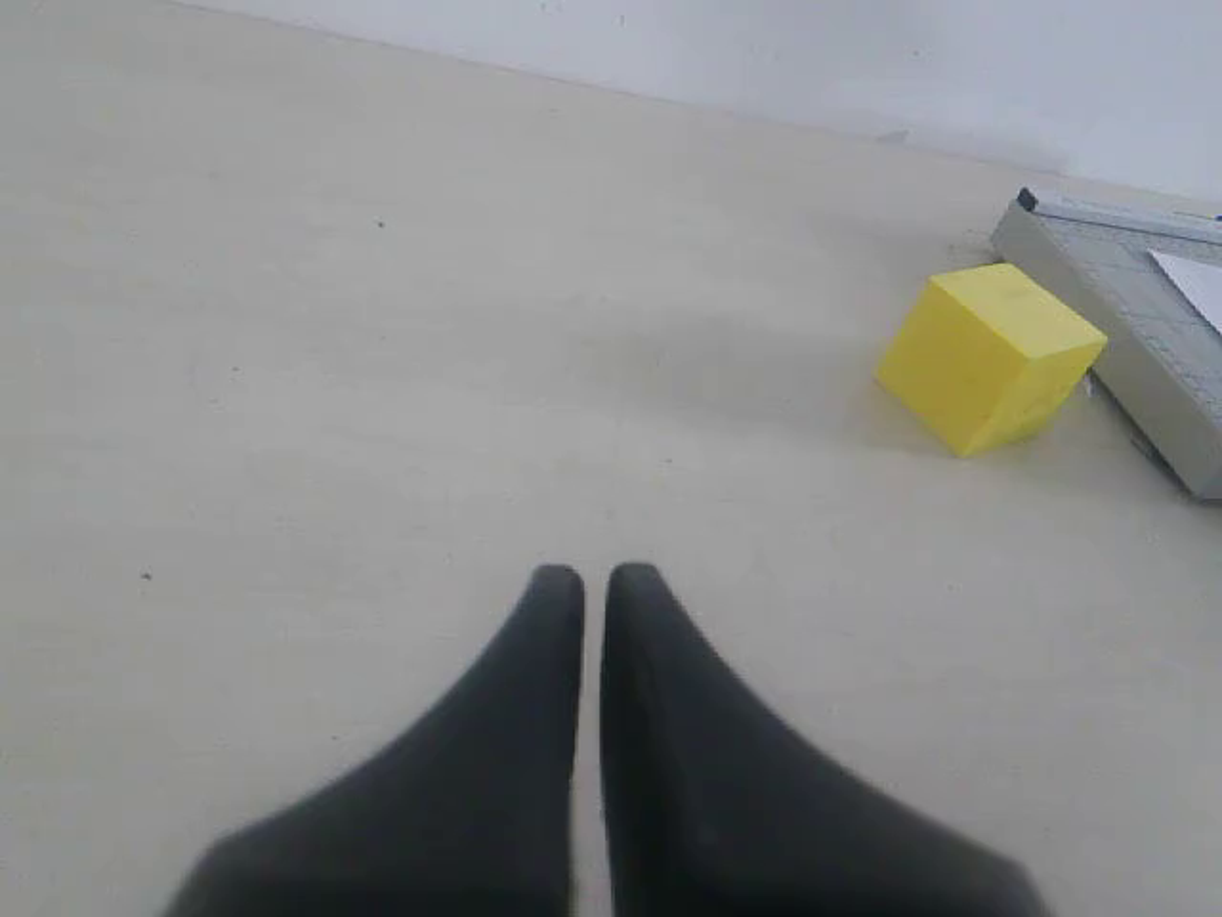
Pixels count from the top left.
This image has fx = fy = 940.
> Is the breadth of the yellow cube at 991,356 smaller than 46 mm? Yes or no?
No
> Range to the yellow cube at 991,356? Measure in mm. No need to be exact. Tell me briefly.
402 mm, roughly.
